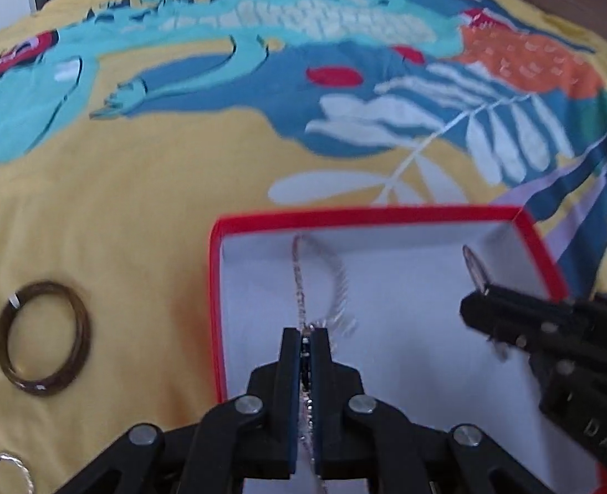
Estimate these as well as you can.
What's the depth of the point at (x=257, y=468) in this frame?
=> 6.4 centimeters.
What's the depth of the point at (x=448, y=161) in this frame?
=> 26.6 centimeters.
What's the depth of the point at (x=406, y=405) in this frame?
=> 16.0 centimeters.
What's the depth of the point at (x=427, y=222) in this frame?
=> 20.0 centimeters.
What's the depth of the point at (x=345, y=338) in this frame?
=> 18.0 centimeters.
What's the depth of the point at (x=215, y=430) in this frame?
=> 6.7 centimeters.
